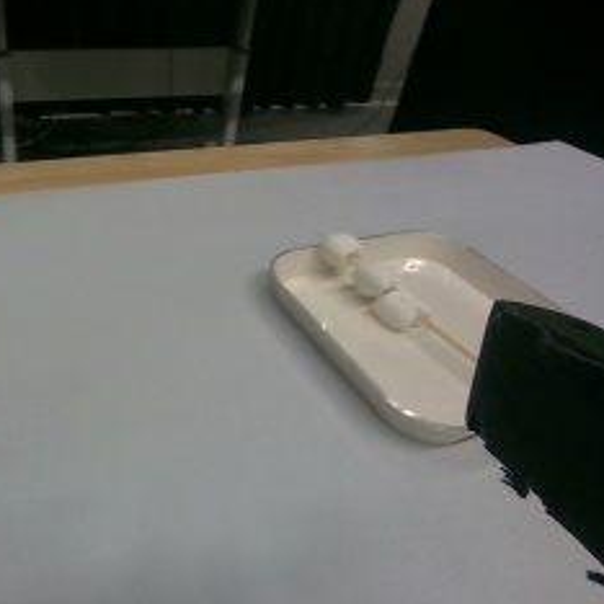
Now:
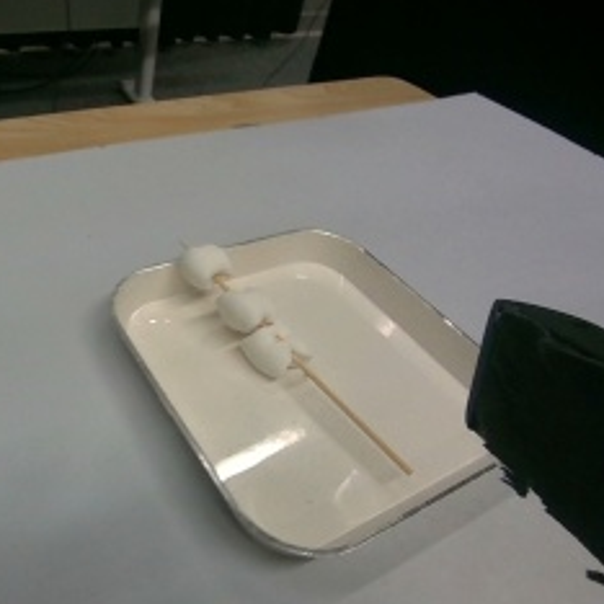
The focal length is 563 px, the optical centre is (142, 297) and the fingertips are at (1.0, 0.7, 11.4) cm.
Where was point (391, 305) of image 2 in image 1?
[490, 289]
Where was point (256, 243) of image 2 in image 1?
[376, 239]
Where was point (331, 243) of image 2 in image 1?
[438, 242]
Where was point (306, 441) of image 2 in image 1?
[431, 373]
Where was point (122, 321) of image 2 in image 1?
[281, 282]
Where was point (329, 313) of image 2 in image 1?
[440, 292]
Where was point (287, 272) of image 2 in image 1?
[400, 265]
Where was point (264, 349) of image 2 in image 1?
[392, 308]
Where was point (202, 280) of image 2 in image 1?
[339, 258]
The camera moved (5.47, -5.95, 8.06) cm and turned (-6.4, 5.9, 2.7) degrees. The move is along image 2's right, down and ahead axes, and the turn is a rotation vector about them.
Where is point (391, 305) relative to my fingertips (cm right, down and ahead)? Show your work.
Same point in image 1: (490, 289)
Lens distortion: small
With the camera's turn undone = (490, 289) rotated by (6.4, -5.9, -2.7) degrees = (415, 214)
Shift in y = 214 − 305 = -91 px
Pixels from centre = 214 − 297 = -83 px
Depth = (focal length × move down − pixels from centre × move ahead) ÷ shift = (563 × (-5.95) − (-83) × 8.06) ÷ (-91) = (-3349.85 − (-668.98)) ÷ (-91) = -2680.87 ÷ (-91) = 29.5 cm
Right of the camera = (x − centre x) × depth ÷ focal length = (391 − 142) × 29.5 ÷ 563 = 13.0 cm
Down from the camera = (y − centre y) × depth ÷ focal length = (305 − 297) × 29.5 ÷ 563 = 0.4 cm
From the fingertips = (right, down, depth) − fingertips = (13.0, 0.4, 29.5) − (1.0, 0.7, 11.4) = (12.0, -0.3, 18.1) cm
Is that point where the fingertips would close? no
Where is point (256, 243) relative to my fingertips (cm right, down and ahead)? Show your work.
Same point in image 1: (376, 239)
Lens distortion: small
With the camera's turn undone = (376, 239) rotated by (6.4, -5.9, -2.7) degrees = (310, 168)
Shift in y = 168 − 243 = -75 px
Pixels from centre = 168 − 297 = -129 px
Depth = (focal length × move down − pixels from centre × move ahead) ÷ shift = (563 × (-5.95) − (-129) × 8.06) ÷ (-75) = (-3349.85 − (-1039.74)) ÷ (-75) = -2310.11 ÷ (-75) = 30.8 cm
Right of the camera = (x − centre x) × depth ÷ focal length = (256 − 142) × 30.8 ÷ 563 = 6.2 cm
Down from the camera = (y − centre y) × depth ÷ focal length = (243 − 297) × 30.8 ÷ 563 = -3.0 cm
From the fingertips = (right, down, depth) − fingertips = (6.2, -3.0, 30.8) − (1.0, 0.7, 11.4) = (5.2, -3.7, 19.4) cm
Is that point where the fingertips would close? no
